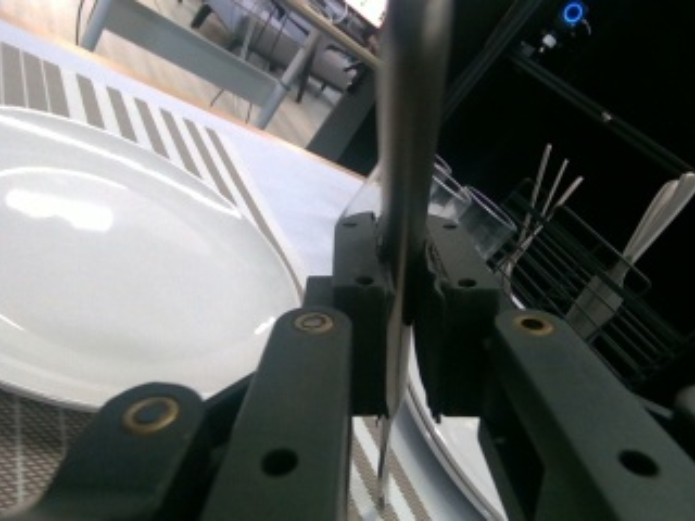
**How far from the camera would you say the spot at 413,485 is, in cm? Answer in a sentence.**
The estimated depth of the spot at 413,485 from the camera is 24.8 centimetres.

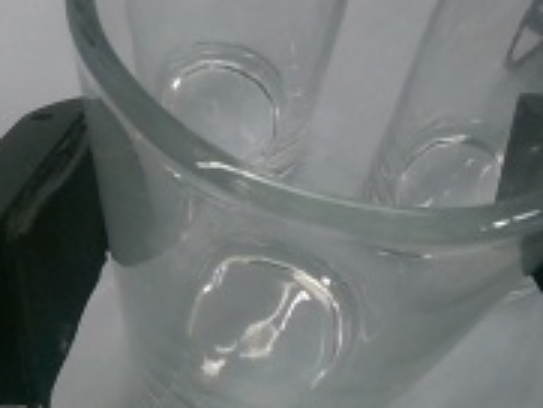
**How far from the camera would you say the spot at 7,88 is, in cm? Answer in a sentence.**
The estimated depth of the spot at 7,88 from the camera is 19.3 centimetres.

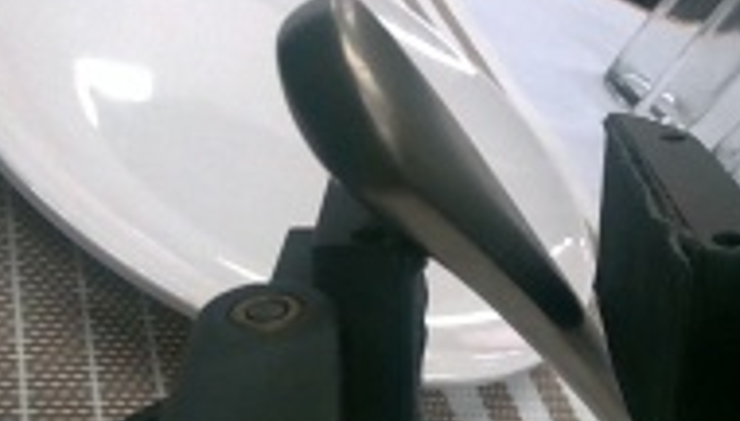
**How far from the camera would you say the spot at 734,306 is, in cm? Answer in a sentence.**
The estimated depth of the spot at 734,306 from the camera is 7.7 centimetres.

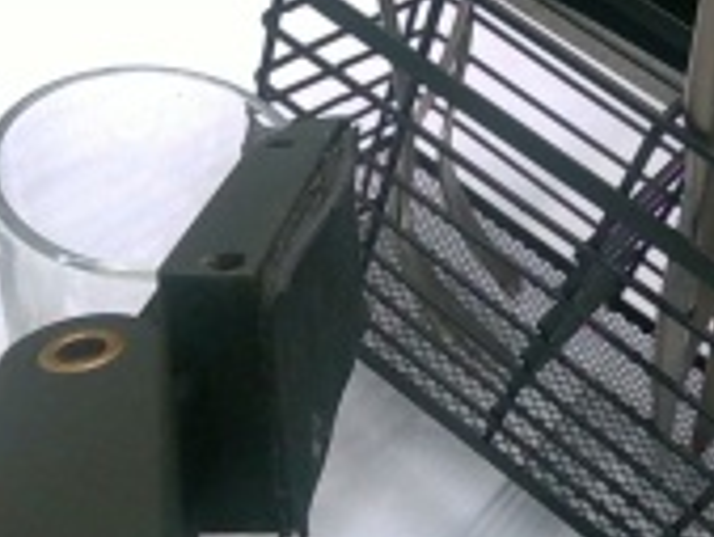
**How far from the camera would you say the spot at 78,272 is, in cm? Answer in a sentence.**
The estimated depth of the spot at 78,272 from the camera is 17.6 centimetres.

